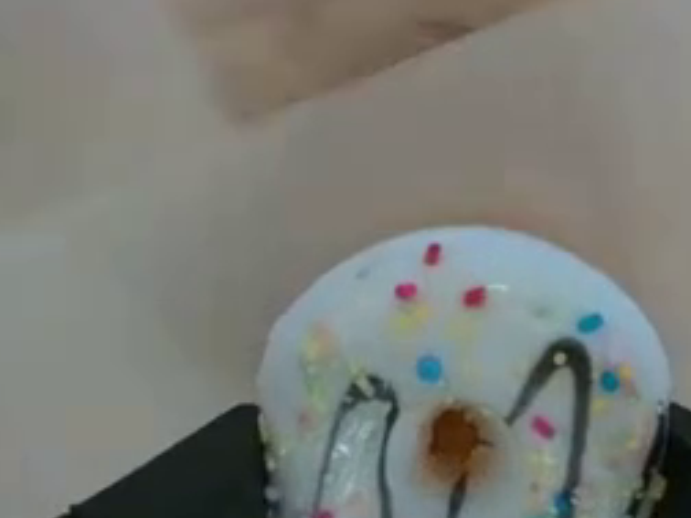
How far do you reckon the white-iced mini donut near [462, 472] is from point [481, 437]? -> ~0.4 cm
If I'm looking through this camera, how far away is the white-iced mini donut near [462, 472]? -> ~9.3 cm
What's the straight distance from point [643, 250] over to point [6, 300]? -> ~8.3 cm
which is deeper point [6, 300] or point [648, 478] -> point [6, 300]
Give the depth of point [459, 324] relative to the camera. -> ~9.4 cm
